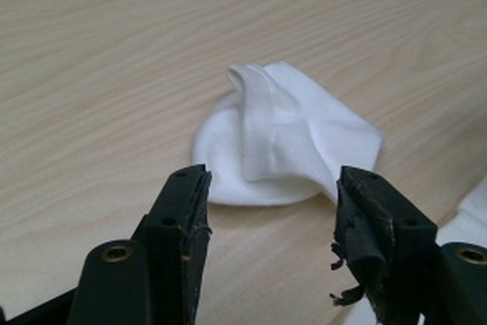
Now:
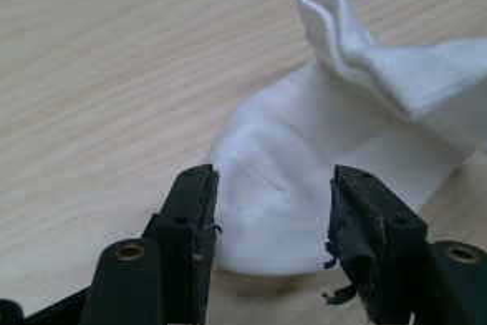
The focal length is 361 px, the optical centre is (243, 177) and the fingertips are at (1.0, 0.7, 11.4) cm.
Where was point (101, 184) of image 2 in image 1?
[110, 165]
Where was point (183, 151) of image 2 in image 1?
[171, 141]
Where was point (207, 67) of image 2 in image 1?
[188, 80]
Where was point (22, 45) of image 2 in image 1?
[41, 66]
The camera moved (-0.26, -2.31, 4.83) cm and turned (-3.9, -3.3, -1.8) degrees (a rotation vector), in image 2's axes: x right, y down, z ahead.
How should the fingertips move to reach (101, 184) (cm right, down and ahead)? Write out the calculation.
Same point in image 1: (110, 165)
Lens distortion: small
Without the rotation = (110, 165) rotated by (3.9, 3.3, 1.8) degrees = (133, 137)
Shift in y = 137 - 184 = -47 px
Pixels from centre = 137 - 177 = -40 px
Depth = (focal length * move down - pixels from centre * move ahead) / shift = (361 * (-2.31) - (-40) * 4.83) / (-47) = (-833.91 - (-193.2)) / (-47) = -640.71 / (-47) = 13.6 cm
Right of the camera = (x - centre x) * depth / focal length = (101 - 243) * 13.6 / 361 = -5.3 cm
Down from the camera = (y - centre y) * depth / focal length = (184 - 177) * 13.6 / 361 = 0.3 cm
From the fingertips = (right, down, depth) - fingertips = (-5.3, 0.3, 13.6) - (1.0, 0.7, 11.4) = (-6.3, -0.4, 2.2) cm
Is that point where the fingertips would close? no
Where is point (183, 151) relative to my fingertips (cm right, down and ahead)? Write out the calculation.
Same point in image 1: (171, 141)
Lens distortion: small
Without the rotation = (171, 141) rotated by (3.9, 3.3, 1.8) degrees = (193, 115)
Shift in y = 115 - 151 = -36 px
Pixels from centre = 115 - 177 = -62 px
Depth = (focal length * move down - pixels from centre * move ahead) / shift = (361 * (-2.31) - (-62) * 4.83) / (-36) = (-833.91 - (-299.46)) / (-36) = -534.45 / (-36) = 14.8 cm
Right of the camera = (x - centre x) * depth / focal length = (183 - 243) * 14.8 / 361 = -2.5 cm
Down from the camera = (y - centre y) * depth / focal length = (151 - 177) * 14.8 / 361 = -1.1 cm
From the fingertips = (right, down, depth) - fingertips = (-2.5, -1.1, 14.8) - (1.0, 0.7, 11.4) = (-3.5, -1.8, 3.4) cm
Is that point where the fingertips would close? no
